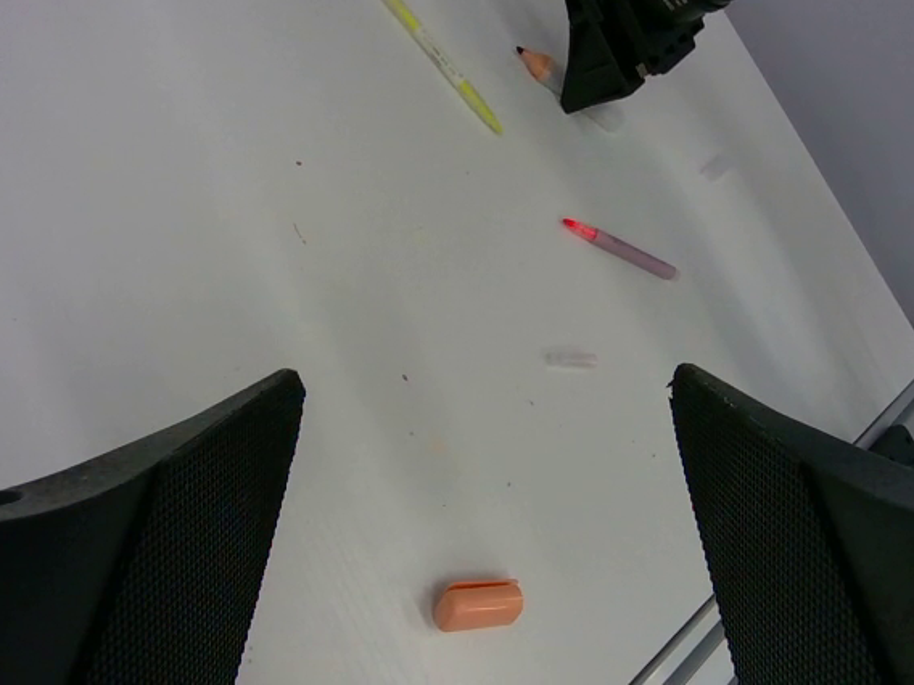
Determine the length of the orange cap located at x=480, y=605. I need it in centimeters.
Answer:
4.5 cm
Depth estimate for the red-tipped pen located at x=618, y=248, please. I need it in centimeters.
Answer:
46.1 cm
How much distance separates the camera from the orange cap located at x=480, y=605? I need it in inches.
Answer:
11.9 in
